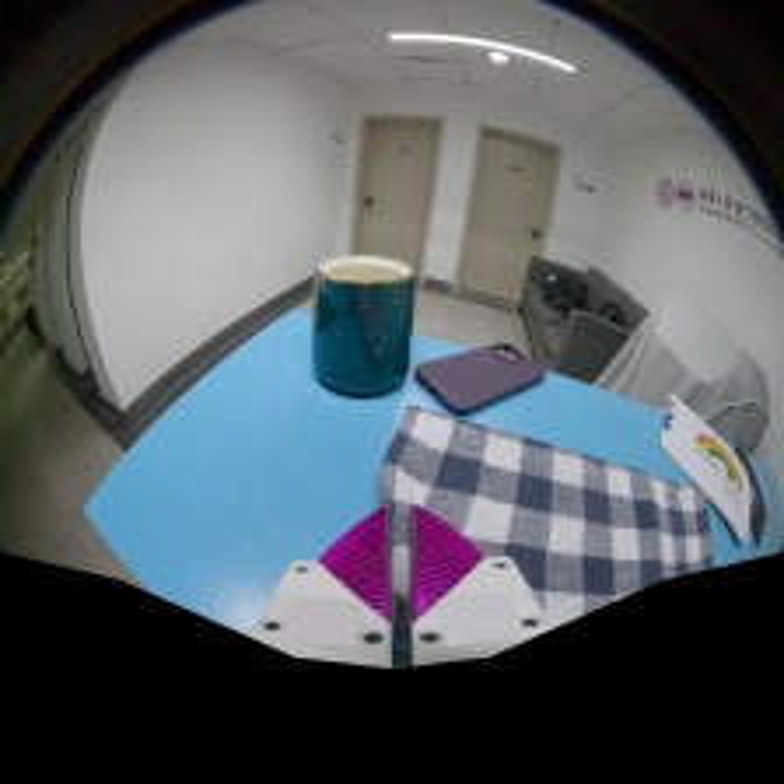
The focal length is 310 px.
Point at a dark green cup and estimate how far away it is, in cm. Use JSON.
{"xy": [362, 306], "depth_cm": 25.0}
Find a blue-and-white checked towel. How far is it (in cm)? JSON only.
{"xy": [586, 533], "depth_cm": 17.5}
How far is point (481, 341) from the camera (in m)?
2.41
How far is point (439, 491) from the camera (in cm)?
20.7
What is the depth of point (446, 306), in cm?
296.7
